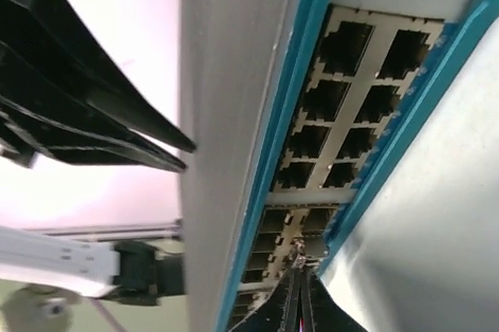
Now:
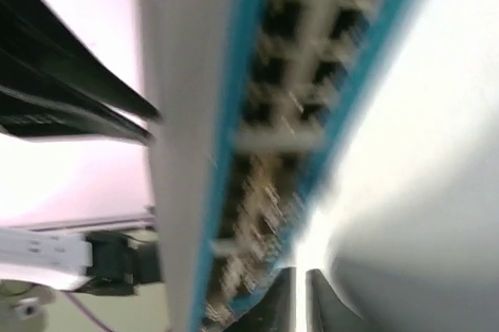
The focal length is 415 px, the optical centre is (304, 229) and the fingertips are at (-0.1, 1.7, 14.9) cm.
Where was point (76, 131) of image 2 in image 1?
[115, 158]
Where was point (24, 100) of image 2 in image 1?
[71, 131]
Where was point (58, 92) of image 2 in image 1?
[103, 125]
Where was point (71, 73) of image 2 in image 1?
[114, 106]
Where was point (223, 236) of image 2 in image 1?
[251, 278]
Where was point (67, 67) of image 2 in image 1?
[111, 100]
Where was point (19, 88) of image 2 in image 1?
[69, 122]
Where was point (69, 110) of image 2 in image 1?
[110, 140]
